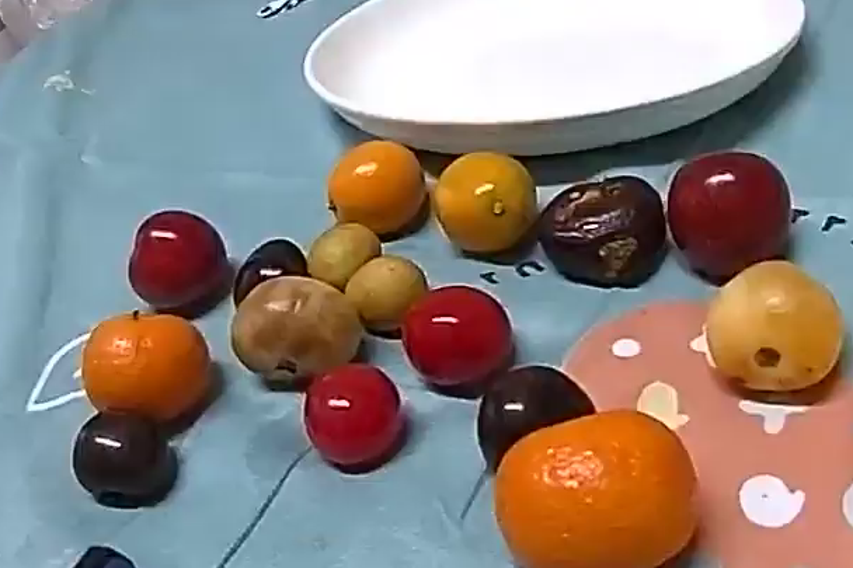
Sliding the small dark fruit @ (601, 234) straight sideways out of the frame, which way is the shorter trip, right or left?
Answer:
right
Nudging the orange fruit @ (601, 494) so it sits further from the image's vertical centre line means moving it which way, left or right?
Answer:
right
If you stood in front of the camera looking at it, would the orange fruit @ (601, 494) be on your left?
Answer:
yes
